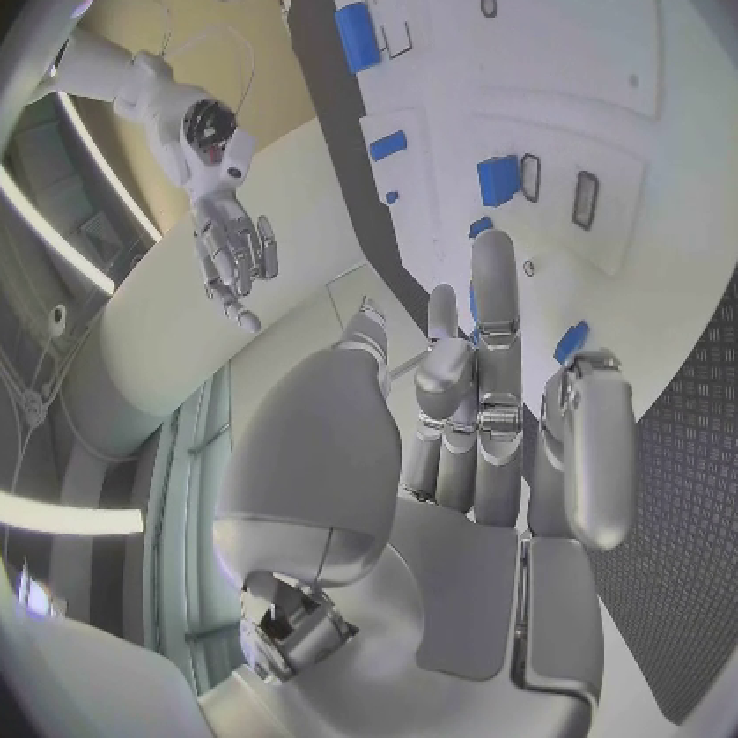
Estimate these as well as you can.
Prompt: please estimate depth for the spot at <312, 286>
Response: 1583 mm

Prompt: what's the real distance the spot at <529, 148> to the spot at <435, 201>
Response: 130 mm

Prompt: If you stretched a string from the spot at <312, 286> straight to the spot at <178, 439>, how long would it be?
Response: 1366 mm

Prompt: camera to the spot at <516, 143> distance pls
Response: 95 mm

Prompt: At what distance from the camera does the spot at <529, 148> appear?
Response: 89 mm

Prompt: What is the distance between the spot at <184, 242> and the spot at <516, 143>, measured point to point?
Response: 1278 mm

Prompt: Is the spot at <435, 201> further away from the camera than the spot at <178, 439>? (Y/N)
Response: N

